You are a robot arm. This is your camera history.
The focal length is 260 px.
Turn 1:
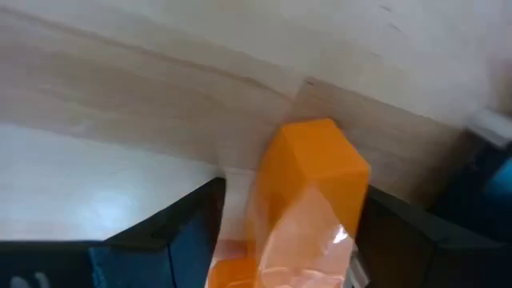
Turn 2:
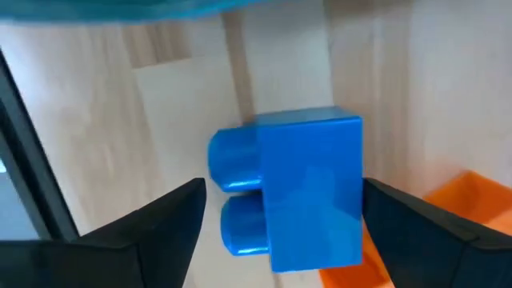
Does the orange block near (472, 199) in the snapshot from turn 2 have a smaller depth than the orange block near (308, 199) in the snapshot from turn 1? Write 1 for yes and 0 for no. 0
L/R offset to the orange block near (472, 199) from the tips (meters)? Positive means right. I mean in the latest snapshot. 0.085
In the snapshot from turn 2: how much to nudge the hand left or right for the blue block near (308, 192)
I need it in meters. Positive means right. 0.008
